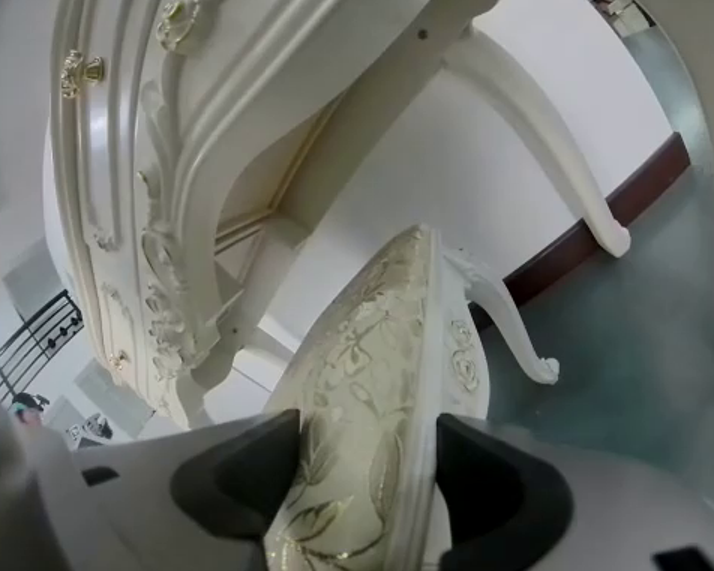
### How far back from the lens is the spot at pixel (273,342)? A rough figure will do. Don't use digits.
thirty inches

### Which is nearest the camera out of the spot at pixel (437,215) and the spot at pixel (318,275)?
the spot at pixel (437,215)

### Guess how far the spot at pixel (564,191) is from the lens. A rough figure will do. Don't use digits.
fifteen inches

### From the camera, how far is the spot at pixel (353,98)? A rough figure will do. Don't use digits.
thirteen inches

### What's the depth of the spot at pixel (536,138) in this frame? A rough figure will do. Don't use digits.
thirteen inches

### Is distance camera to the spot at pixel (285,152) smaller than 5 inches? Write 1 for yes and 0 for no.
0

